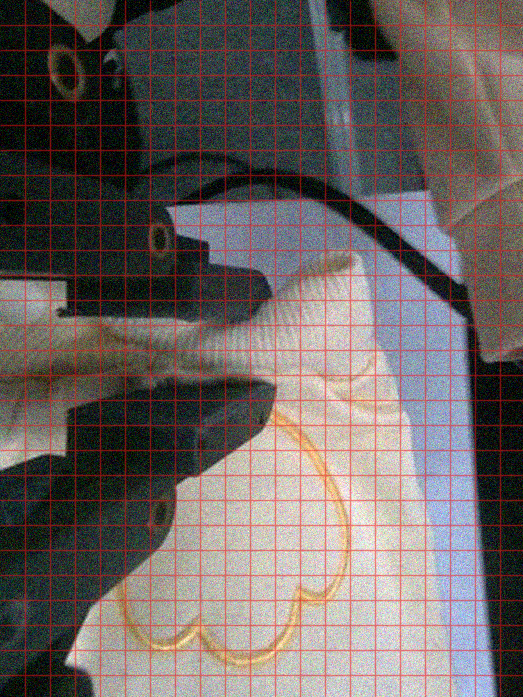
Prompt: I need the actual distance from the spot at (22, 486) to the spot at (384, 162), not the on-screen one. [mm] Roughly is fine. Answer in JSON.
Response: {"value_mm": 1315}

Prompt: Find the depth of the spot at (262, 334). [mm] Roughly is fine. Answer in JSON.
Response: {"value_mm": 97}

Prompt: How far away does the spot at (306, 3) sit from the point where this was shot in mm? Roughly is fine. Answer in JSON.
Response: {"value_mm": 1019}

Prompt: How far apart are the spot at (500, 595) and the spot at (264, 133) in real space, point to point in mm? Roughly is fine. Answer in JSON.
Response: {"value_mm": 913}

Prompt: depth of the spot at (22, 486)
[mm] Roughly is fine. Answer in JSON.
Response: {"value_mm": 69}

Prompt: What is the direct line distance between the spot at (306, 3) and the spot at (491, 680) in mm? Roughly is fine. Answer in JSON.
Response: {"value_mm": 1233}

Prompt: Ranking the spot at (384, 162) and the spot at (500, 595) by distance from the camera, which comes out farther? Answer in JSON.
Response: {"value": "spot at (384, 162)"}

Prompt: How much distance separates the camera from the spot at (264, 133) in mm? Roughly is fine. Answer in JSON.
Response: {"value_mm": 999}

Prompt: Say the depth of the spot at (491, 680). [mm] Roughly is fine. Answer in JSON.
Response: {"value_mm": 429}

